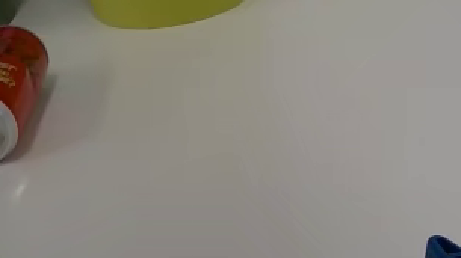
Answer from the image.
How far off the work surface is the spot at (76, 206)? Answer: approx. 0.000 metres
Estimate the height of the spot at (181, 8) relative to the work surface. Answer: approx. 0.015 metres
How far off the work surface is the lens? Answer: approx. 0.192 metres
